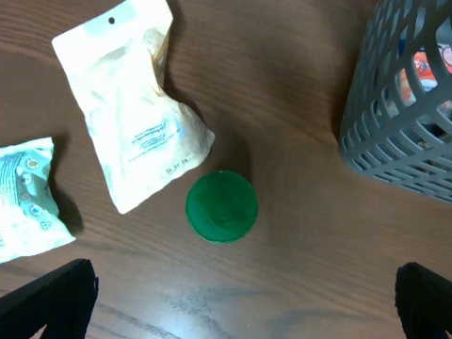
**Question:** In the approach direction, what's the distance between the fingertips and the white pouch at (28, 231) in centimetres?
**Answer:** Around 16.9 centimetres.

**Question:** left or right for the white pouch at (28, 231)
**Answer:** Left.

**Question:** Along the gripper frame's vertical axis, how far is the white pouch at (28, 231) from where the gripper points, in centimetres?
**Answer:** Down 11.2 centimetres.

